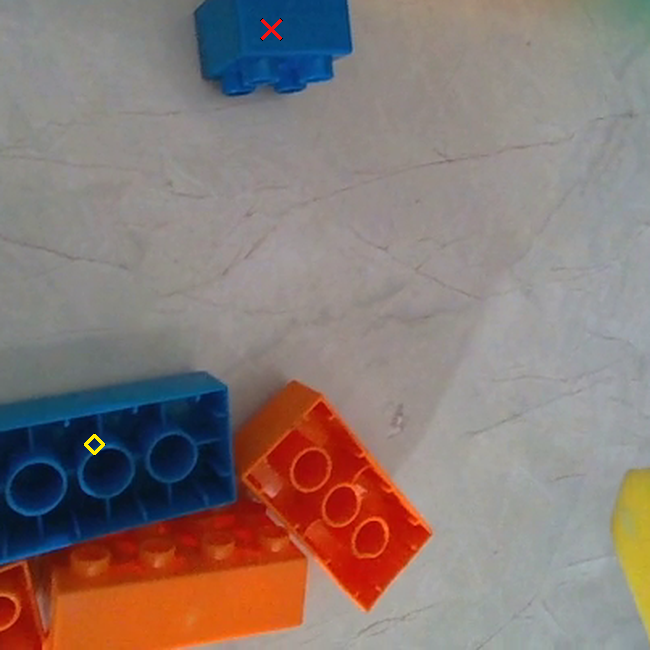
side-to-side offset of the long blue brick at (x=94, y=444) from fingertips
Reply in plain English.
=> Close to 5 centimeters to the left.
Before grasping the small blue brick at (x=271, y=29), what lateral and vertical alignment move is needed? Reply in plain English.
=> Adjust 1 centimeter to the left and 6 centimeters up.
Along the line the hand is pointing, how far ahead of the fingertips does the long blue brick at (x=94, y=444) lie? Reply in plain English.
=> Around 5 centimeters forward.
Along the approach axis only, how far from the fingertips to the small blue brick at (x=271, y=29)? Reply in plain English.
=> About 10 centimeters along the axis.
